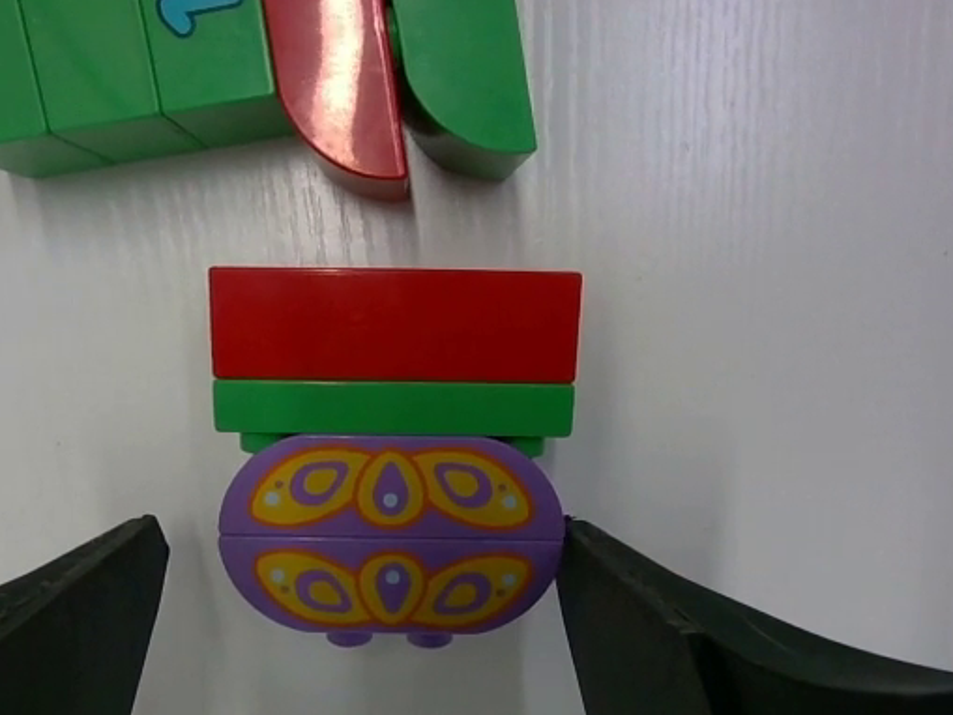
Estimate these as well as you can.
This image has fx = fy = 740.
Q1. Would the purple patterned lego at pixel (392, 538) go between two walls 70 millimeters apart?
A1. Yes

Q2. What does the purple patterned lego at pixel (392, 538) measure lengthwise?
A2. Approximately 60 millimeters

